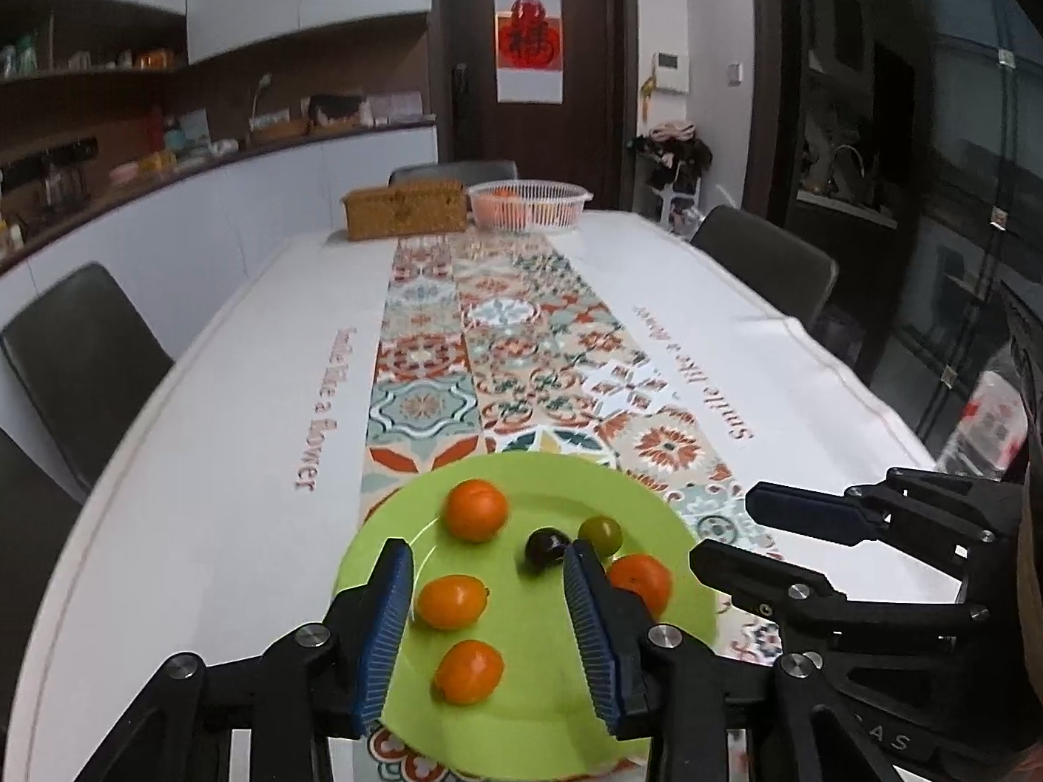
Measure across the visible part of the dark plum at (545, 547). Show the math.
True size ~ 3.0 cm
Opposite edges: (532, 572), (555, 528)
Size in the image = sqrt((555 - 532)**2 + (572 - 528)**2) = 50 px
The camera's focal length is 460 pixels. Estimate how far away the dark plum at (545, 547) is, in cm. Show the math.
Depth = focal length * true size / size in the image = 460 * 3.0 / 50 = 27.6 cm
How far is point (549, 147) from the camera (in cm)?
197.5
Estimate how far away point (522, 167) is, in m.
2.035
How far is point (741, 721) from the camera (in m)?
0.065
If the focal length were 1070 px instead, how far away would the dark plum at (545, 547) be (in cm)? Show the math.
Depth = focal length * true size / size in the image = 1070 * 3.0 / 50 = 64.2 cm
